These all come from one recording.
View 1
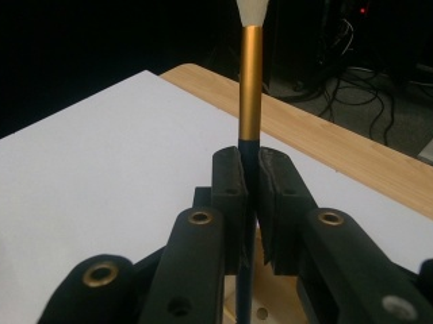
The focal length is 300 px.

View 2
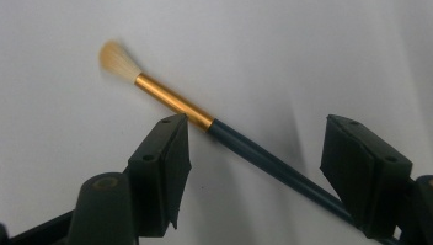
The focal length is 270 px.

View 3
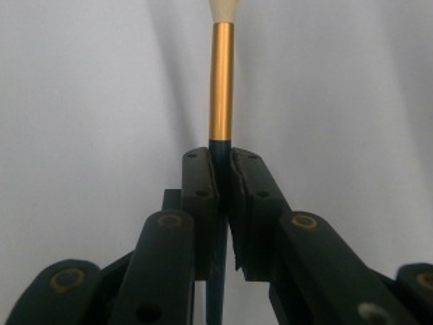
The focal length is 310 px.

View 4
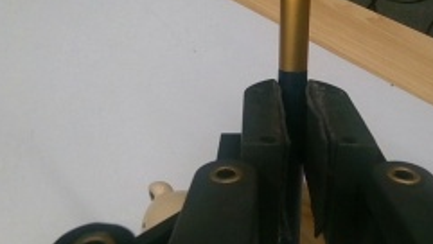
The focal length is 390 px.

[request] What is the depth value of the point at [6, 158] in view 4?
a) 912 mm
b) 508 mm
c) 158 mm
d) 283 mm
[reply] d)
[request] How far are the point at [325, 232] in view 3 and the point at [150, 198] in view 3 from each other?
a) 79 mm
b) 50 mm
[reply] a)
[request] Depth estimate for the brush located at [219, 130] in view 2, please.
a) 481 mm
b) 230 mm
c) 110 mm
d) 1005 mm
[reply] c)
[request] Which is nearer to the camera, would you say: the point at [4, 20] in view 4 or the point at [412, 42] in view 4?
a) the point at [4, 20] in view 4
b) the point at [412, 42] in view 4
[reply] b)
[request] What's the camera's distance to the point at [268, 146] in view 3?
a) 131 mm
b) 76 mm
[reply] a)
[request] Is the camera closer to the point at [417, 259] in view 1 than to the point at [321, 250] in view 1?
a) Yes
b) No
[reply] b)
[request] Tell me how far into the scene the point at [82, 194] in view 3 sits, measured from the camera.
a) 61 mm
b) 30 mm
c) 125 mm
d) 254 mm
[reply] c)
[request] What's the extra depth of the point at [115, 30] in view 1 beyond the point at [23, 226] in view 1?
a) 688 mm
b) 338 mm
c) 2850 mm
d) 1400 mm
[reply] a)
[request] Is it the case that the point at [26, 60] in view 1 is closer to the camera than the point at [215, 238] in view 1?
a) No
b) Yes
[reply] a)
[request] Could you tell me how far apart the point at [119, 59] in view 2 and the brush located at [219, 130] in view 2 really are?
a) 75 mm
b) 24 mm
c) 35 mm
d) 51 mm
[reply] d)
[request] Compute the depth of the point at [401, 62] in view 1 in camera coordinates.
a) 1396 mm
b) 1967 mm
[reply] a)
